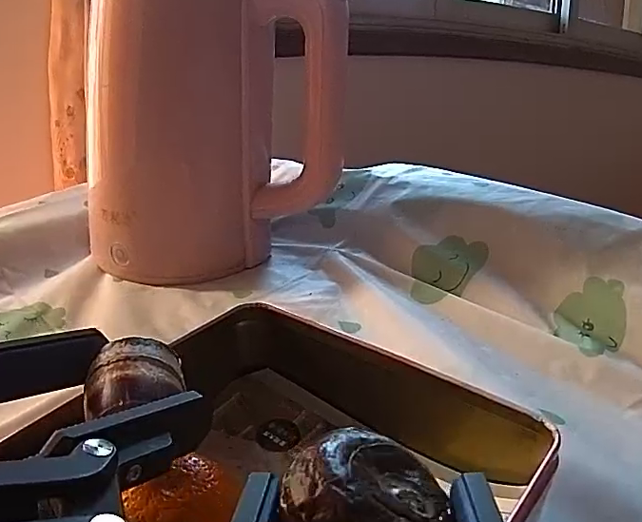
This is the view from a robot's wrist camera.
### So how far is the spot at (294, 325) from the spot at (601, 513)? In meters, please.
Looks like 0.151 m.

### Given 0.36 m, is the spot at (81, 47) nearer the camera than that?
No.

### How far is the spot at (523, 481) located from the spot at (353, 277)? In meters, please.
I get 0.193 m.

